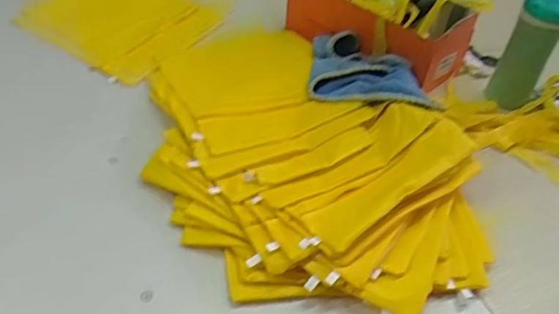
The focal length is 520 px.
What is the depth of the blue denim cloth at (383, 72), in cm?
81.9
